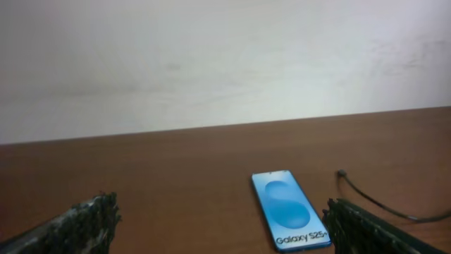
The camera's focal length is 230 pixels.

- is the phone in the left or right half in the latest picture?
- right
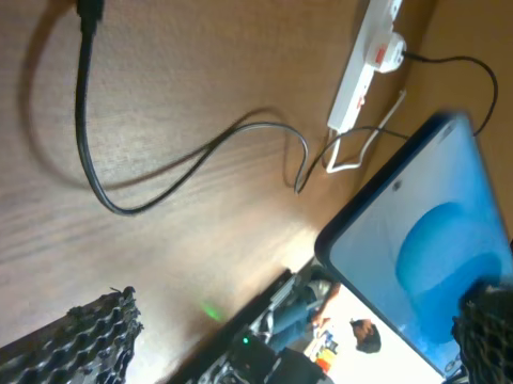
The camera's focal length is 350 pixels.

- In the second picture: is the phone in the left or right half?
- right
